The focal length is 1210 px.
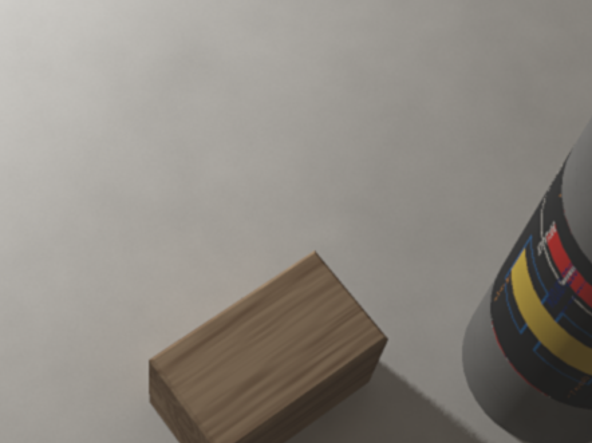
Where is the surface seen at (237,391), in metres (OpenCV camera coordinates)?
(-0.017, 0.050, 0.356)

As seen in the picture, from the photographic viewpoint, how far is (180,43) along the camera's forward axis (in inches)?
18.09

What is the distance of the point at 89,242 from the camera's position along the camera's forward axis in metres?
0.418

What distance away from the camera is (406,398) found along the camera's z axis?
1.325 feet

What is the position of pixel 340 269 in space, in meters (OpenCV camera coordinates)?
(0.016, 0.017, 0.423)

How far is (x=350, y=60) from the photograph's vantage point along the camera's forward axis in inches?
18.26

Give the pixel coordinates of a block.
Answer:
(264, 368)

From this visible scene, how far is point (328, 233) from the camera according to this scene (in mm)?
429

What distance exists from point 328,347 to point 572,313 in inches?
3.04

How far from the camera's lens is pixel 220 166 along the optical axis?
0.437 metres

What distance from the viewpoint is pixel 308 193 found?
0.436 meters

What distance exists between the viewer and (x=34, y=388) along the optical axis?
39.2 cm
